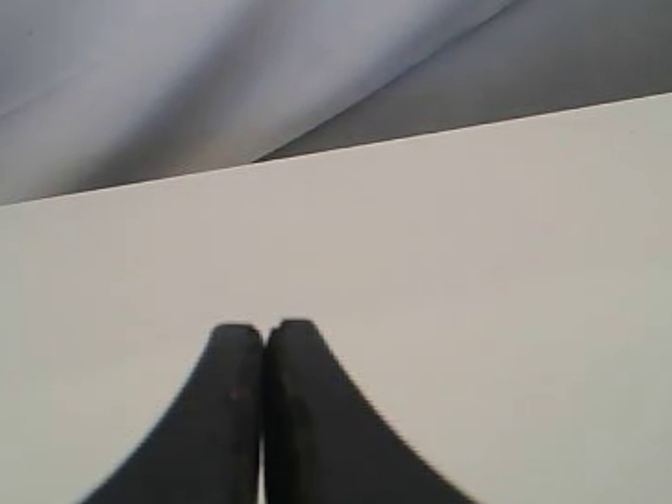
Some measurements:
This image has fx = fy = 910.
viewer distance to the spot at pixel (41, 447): 45.6 cm.
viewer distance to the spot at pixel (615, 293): 48.9 cm.
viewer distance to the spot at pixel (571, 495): 37.9 cm.
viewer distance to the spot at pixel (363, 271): 54.8 cm.
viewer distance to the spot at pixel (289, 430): 9.1 cm.
